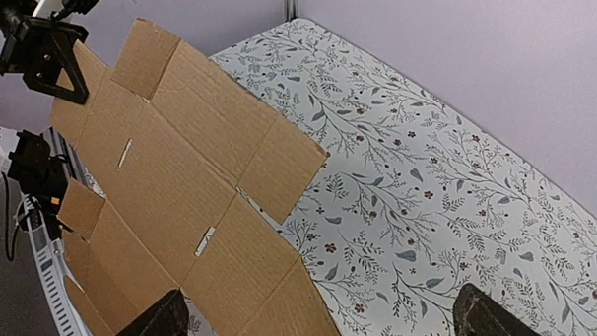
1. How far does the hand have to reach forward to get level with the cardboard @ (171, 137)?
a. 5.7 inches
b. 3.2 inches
a.
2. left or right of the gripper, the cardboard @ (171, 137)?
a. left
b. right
a.
